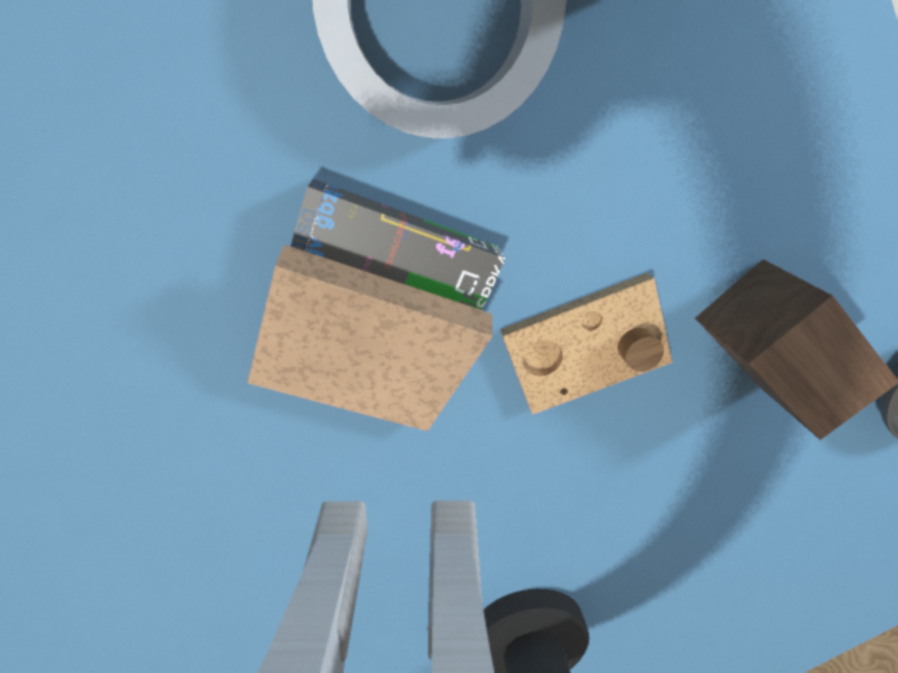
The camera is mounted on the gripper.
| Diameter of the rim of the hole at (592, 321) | 12 mm |
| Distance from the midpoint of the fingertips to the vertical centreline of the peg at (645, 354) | 150 mm |
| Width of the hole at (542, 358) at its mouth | 24 mm |
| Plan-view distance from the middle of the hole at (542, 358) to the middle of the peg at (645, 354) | 55 mm |
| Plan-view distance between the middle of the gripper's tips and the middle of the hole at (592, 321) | 118 mm |
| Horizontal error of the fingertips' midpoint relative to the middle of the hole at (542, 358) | 105 mm |
